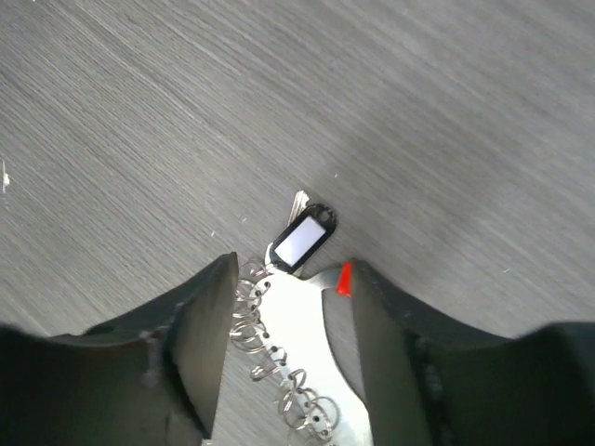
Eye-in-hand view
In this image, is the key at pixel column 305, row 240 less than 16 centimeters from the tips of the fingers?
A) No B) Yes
B
